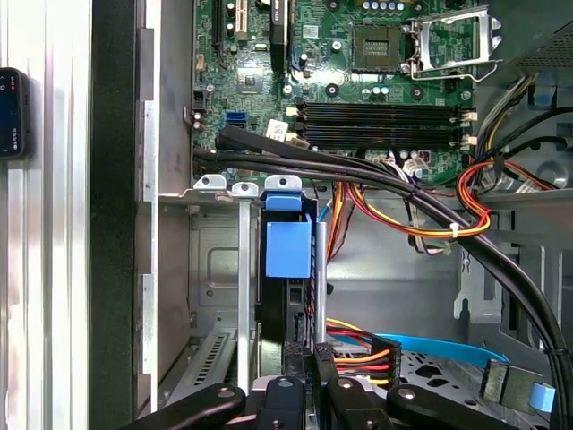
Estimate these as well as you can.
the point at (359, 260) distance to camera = 33 centimeters
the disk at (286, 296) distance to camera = 17 centimeters
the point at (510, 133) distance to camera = 30 centimeters
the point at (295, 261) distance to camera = 17 centimeters
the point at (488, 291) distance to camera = 27 centimeters
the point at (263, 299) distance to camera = 17 centimeters
